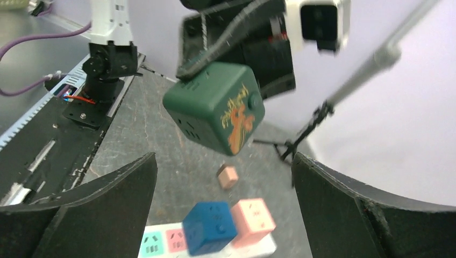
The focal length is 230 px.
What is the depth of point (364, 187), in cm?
8.8
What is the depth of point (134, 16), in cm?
71.5
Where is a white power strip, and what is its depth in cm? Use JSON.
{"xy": [158, 245], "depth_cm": 34.2}
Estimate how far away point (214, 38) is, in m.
0.22
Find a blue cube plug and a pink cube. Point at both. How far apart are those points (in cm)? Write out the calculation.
Blue cube plug: at (208, 223), depth ≈ 34.3 cm
Pink cube: at (252, 217), depth ≈ 39.4 cm
Offset in the image plane ≈ 7.2 cm
Depth offset = 39.4 − 34.3 = 5.1 cm
Straight-line distance = √(offset in the image plane² + depth offset²) = √(7.2² + 5.1²) = 8.8 cm
